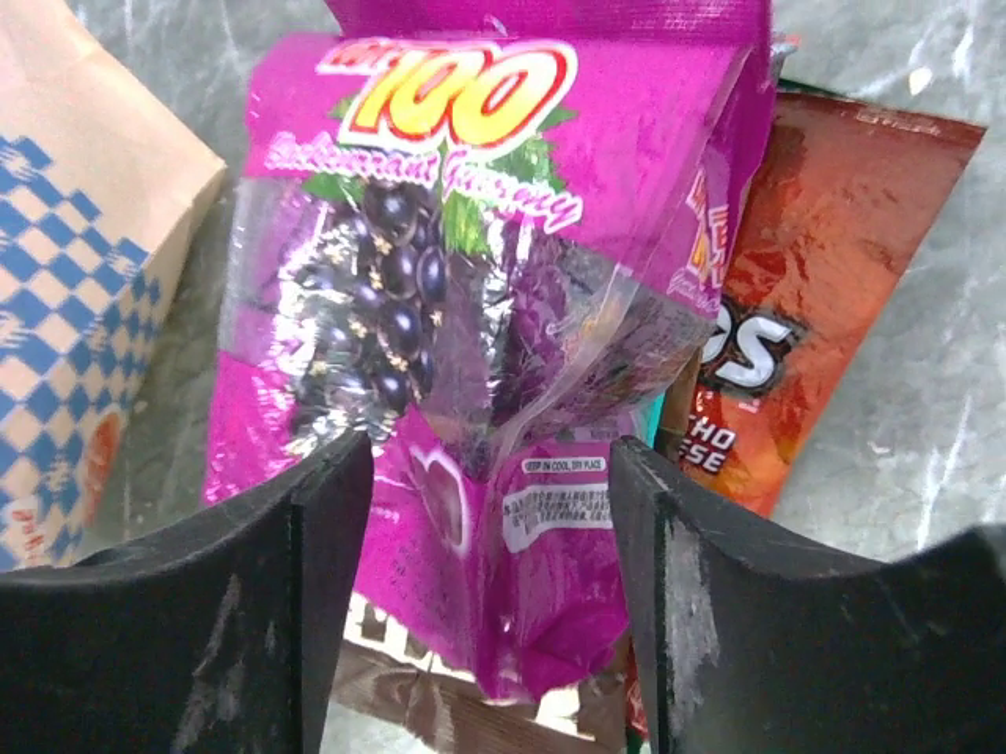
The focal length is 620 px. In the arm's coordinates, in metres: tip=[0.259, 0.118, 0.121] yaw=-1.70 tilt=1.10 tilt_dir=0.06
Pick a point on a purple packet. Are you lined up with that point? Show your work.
Purple packet: pixel (472, 267)
Spot straight below the gripper: (502, 442)
Error right in the picture ≈ 0.006 m (measured parallel to the ground, though from here the point appears left of the landing spot)
Error up in the picture ≈ 0.033 m
Picture right, in the arm's axes = (cos(yaw), sin(yaw)) = (cos(-1.70), sin(-1.70)) = (-0.129, -0.992)
Picture up, in the arm's axes = (-sin(yaw), cos(yaw)) = (0.992, -0.129)
Move = error right * picture right + error up * picture up = 0.006 * (-0.129, -0.992) + 0.033 * (0.992, -0.129) = (0.032, -0.010) m
Target = tip + move = (0.259, 0.118) + (0.032, -0.010) = (0.291, 0.108) m
Length of the move = sqrt(0.032^2 + (-0.010)^2) = 0.034 m
Lined up (within 0.02 m)? 0.034 >= 0.02, so no
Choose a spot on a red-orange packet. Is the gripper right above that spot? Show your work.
Red-orange packet: pixel (802, 330)
Spot straight below the gripper: (502, 442)
Error right in the picture ≈ 0.076 m
Error up in the picture ≈ 0.039 m
Picture right, in the arm's axes = (cos(yaw), sin(yaw)) = (cos(-1.70), sin(-1.70)) = (-0.129, -0.992)
Picture up, in the arm's axes = (-sin(yaw), cos(yaw)) = (0.992, -0.129)
Move = error right * picture right + error up * picture up = 0.076 * (-0.129, -0.992) + 0.039 * (0.992, -0.129) = (0.029, -0.080) m
Target = tip + move = (0.259, 0.118) + (0.029, -0.080) = (0.288, 0.038) m
Length of the move = sqrt(0.029^2 + (-0.080)^2) = 0.085 m
Lined up (within 0.02 m)? 0.085 >= 0.02, so no
